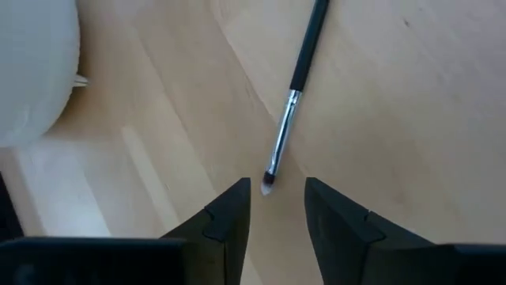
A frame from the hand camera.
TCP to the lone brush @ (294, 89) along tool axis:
31 mm
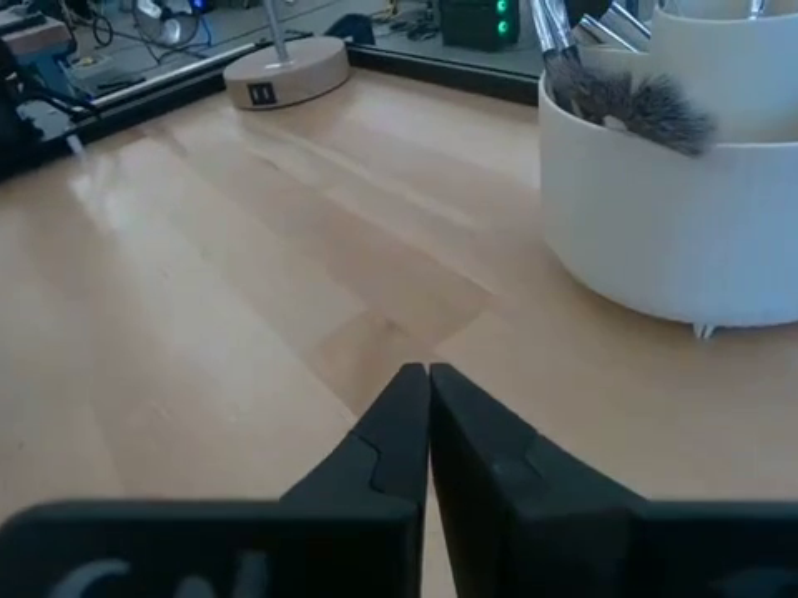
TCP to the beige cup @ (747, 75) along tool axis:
79 mm
